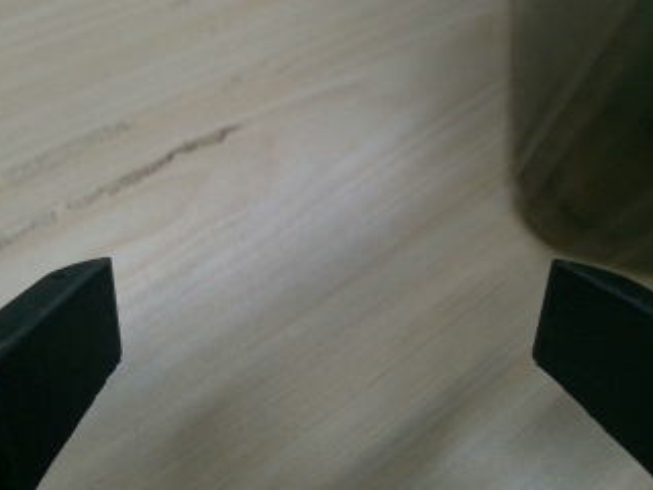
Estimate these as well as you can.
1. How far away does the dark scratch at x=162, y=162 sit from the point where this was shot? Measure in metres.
Around 0.155 metres.
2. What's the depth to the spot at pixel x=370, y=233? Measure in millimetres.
Around 149 millimetres.
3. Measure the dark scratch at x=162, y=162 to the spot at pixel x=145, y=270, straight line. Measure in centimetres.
Around 4.3 centimetres.
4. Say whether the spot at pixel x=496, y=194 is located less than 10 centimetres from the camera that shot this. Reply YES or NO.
NO.
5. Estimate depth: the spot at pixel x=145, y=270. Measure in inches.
Around 5.3 inches.
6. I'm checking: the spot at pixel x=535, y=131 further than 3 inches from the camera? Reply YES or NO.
YES.
